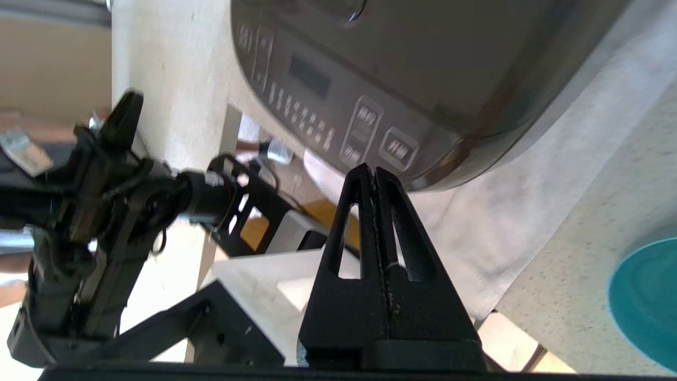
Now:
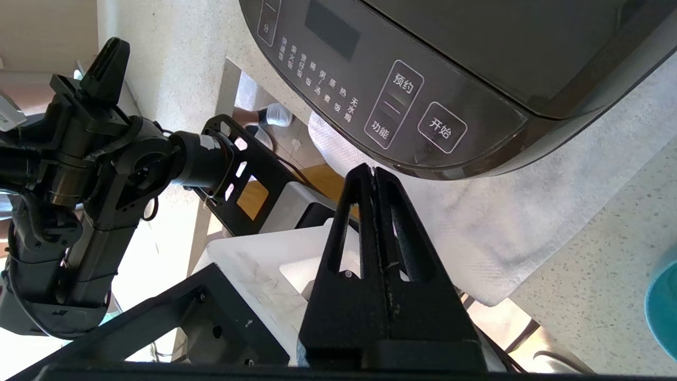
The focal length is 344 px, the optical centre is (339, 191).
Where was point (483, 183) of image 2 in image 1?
[460, 201]
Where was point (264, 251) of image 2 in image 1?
[263, 270]
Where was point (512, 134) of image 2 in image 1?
[450, 150]
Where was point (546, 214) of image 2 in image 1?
[518, 226]
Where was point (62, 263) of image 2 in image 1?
[76, 298]
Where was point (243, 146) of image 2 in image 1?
[245, 182]
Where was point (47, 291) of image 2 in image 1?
[62, 325]
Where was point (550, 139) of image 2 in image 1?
[483, 153]
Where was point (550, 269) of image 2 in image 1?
[529, 278]
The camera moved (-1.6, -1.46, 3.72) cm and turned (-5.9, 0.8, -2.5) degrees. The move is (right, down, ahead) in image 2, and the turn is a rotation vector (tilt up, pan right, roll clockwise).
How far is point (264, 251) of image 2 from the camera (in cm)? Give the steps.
Match in image 1: (263, 270)
Lens distortion: small
Without the rotation = (263, 270) rotated by (5.9, -0.8, 2.5) degrees = (257, 230)
Shift in y = 230 − 251 = -21 px
Pixels from centre = 230 − 191 = 39 px
Depth = (focal length × move down − pixels from centre × move ahead) ÷ shift = (344 × (-1.46) − 39 × 3.72) ÷ (-21) = (-502.24 − 145.08) ÷ (-21) = -647.32 ÷ (-21) = 30.8 cm
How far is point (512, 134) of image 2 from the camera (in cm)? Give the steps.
Match in image 1: (450, 150)
Lens distortion: small
Without the rotation = (450, 150) rotated by (5.9, -0.8, 2.5) degrees = (449, 119)
Shift in x = 449 − 512 = -63 px
Pixels from centre = 449 − 339 = 110 px
Depth = (focal length × move right − pixels from centre × move ahead) ÷ shift = (344 × (-1.6) − 110 × 3.72) ÷ (-63) = (-550.4 − 409.2) ÷ (-63) = -959.6 ÷ (-63) = 15.2 cm
